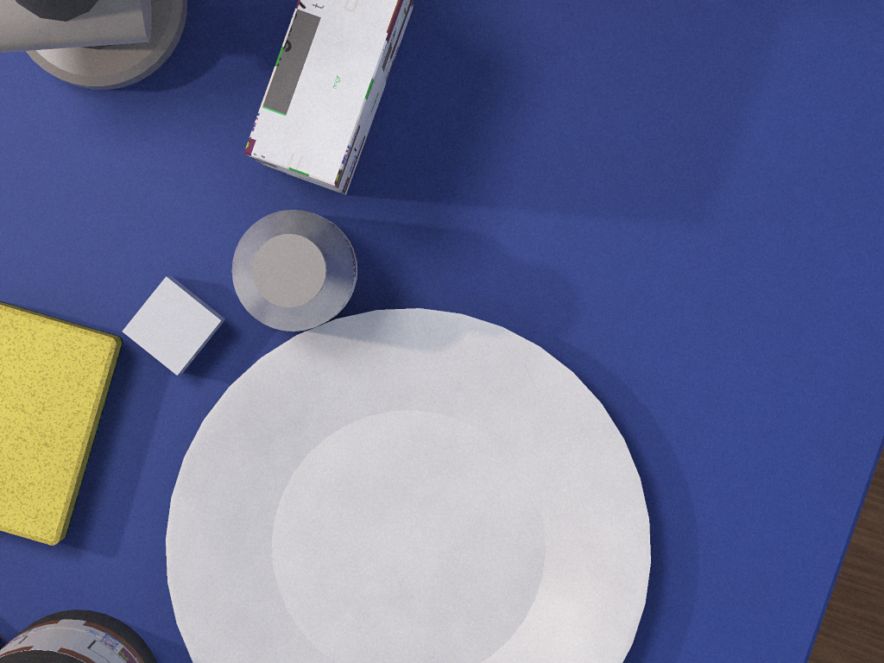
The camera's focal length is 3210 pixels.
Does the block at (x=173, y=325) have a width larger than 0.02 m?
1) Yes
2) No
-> 1)
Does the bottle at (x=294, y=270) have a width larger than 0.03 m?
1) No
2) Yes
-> 2)
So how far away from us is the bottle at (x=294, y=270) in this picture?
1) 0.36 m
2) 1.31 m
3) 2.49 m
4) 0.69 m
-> 2)
